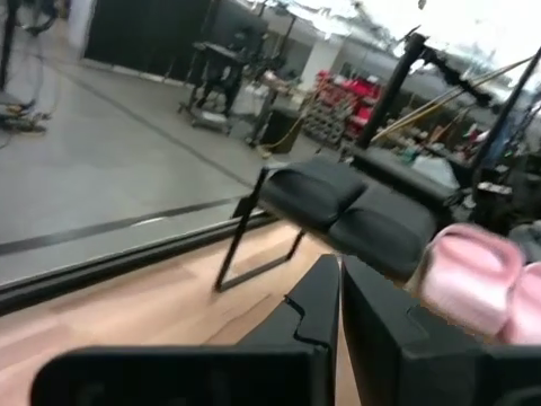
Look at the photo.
Q: Give me the direct distance from pixel (459,332) to pixel (537,73). [centimeters] Tell me briefly.
A: My estimate is 102.9 centimetres.
Q: distance pixel (251,355) and pixel (195,220)
[centimeters] Tell me briefly.
A: About 211.9 centimetres, straight-line.
Q: how far pixel (358,328) from pixel (467,303)
[centimeters] Tell me briefly.
A: The distance is about 32.4 centimetres.
Q: Out of pixel (467,303) and pixel (459,332), which one is the farther away? Tell me briefly.
A: Pixel (467,303), it's more distant.
Q: Work out whether pixel (364,220) or pixel (251,355) is the more distant one. Tell me briefly.
A: Pixel (364,220), by depth.
Q: Figure out whether pixel (358,328) or pixel (537,73) is nearer the camera. Tell me briefly.
A: Looks like pixel (358,328).
Q: How much distance separates the camera from pixel (195,220) (centimeters)? Tell me briefly.
A: Approximately 211.1 centimetres.
